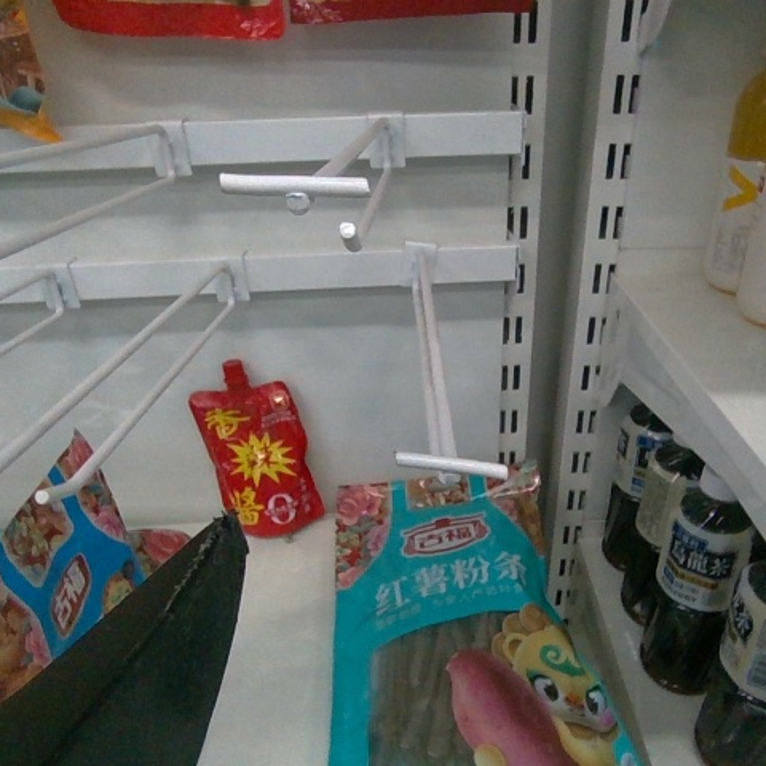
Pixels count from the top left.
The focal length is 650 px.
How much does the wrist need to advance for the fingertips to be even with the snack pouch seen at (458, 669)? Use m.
0.209
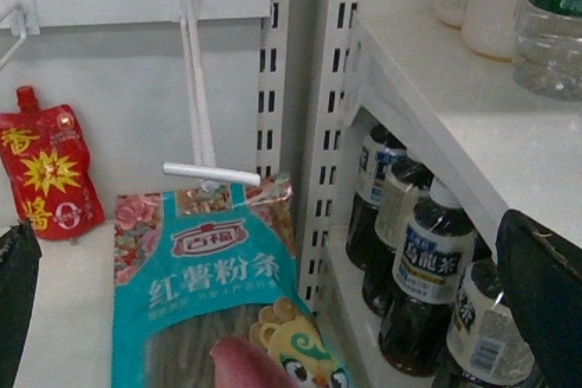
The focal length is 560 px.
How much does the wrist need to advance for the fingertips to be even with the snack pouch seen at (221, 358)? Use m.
0.207
